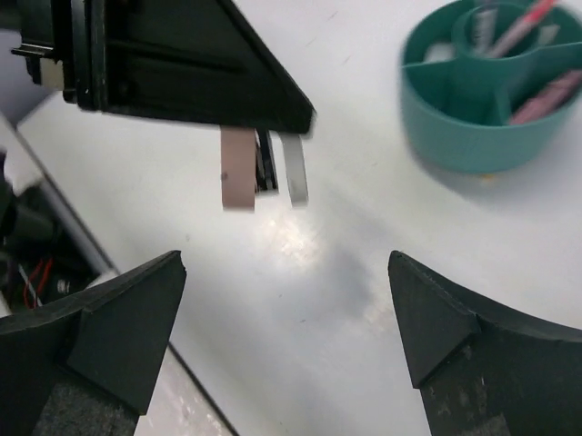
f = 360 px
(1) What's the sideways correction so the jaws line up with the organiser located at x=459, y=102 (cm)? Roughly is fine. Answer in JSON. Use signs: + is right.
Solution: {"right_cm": 15}
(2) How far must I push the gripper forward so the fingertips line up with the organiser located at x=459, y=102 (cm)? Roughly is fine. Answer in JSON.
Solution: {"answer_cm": 20}
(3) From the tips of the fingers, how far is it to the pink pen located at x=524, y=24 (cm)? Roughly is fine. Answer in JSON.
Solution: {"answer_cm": 27}
